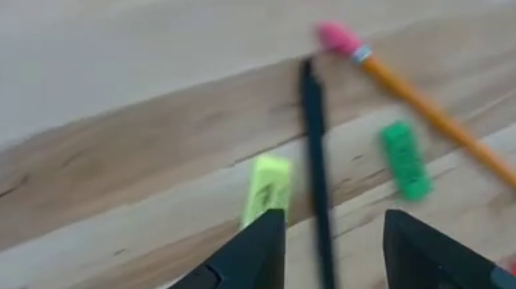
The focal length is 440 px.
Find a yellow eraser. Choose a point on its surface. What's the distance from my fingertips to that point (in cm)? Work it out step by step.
Where the fingertips would meet: pixel (342, 232), depth ≈ 11.0 cm
Yellow eraser: pixel (267, 187), depth ≈ 23.7 cm
Forward = object depth − fingertip depth = 23.7 − 11.0 = 12.7 cm
Right of the fingertips ≈ -2.9 cm
Down from the fingertips ≈ -0.2 cm
Distance = √(forward² + right² + down²) = √(12.7² + (-2.9)² + (-0.2)²) = 13.0 cm
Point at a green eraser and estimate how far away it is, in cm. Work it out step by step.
Pixel: (406, 161)
Opposite edges: (392, 124), (419, 199)
Size in the image = √((419 − 392)² + (199 − 124)²) = 80 px
True size ≈ 5.2 cm
Distance = focal length × true size / size in the image = 440 × 5.2 / 80 = 28.6 cm
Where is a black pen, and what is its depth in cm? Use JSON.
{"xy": [318, 179], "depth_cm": 24.7}
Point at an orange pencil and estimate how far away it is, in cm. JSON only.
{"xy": [433, 115], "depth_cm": 28.3}
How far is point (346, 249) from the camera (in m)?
0.262
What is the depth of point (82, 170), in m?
0.199
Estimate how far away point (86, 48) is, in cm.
19.8
